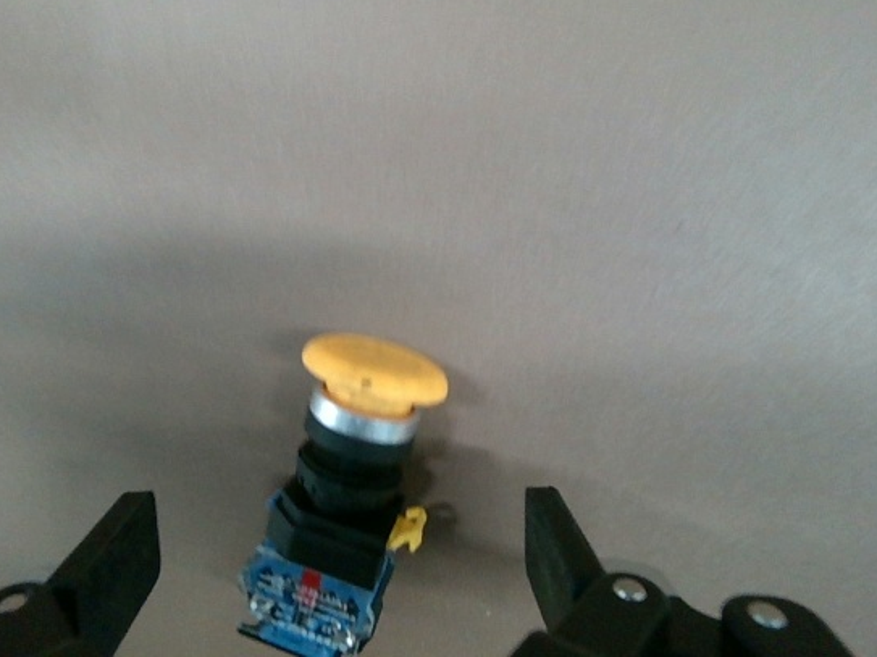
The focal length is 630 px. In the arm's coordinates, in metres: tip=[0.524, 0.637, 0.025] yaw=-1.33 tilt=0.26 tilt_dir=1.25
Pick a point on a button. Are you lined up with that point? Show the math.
Button: pixel (351, 485)
Spot straight below the gripper: (342, 499)
Gap right in the picture ≈ 0.003 m
Gap up in the picture ≈ 0.005 m
Picture right, in the arm's axes = (cos(yaw), sin(yaw)) = (cos(-1.33), sin(-1.33)) = (0.238, -0.971)
Picture up, in the arm's axes = (-sin(yaw), cos(yaw)) = (0.971, 0.238)
Move = gap right × picture right + gap up × picture up = 0.003 × (0.238, -0.971) + 0.005 × (0.971, 0.238) = (0.006, -0.002) m
New position = tip + move = (0.524, 0.637) + (0.006, -0.002) = (0.530, 0.635) m
Length of the move = √(0.006² + (-0.002)²) = 0.006 m
Lined up (within 0.02 m)? 0.006 < 0.02, so yes
